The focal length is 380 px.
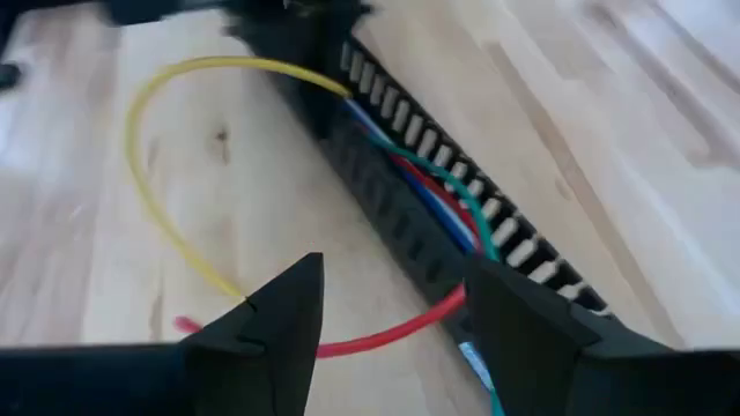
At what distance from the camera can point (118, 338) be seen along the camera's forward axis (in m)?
0.193

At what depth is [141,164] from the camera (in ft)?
0.810

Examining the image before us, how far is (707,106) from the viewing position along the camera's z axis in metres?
0.262

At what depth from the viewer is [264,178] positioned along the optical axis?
239 mm

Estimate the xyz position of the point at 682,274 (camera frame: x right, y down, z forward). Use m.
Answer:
(0.176, 0.038, 0.207)

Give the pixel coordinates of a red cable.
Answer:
(382, 335)

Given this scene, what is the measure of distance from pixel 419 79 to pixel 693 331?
0.767 feet

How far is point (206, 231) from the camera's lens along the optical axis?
22.5 cm

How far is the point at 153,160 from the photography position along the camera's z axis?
0.248 metres

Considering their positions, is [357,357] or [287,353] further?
[357,357]

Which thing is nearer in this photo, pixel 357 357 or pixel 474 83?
pixel 357 357

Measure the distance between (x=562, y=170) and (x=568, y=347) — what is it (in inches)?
8.13

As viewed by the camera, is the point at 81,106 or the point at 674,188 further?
the point at 81,106

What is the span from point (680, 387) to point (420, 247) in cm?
15.6

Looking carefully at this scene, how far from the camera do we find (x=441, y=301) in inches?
7.58

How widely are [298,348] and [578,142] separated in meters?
0.248

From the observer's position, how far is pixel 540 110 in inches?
10.58

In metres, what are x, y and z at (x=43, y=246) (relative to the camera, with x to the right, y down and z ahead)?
(-0.190, 0.023, 0.217)
